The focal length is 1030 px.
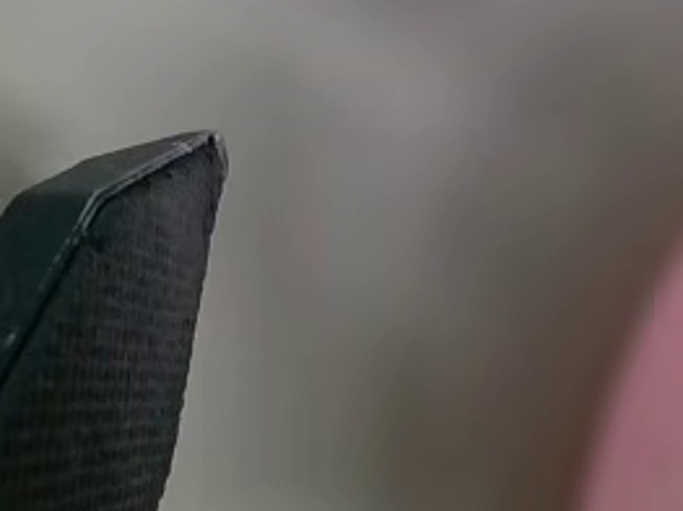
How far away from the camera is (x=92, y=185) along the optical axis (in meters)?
0.082

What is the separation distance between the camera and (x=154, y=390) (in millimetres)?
86

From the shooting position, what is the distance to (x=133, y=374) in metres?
0.082

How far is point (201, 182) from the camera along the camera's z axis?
0.098m

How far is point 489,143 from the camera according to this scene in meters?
0.170

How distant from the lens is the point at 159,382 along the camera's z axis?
0.284ft

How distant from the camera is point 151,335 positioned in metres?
0.086
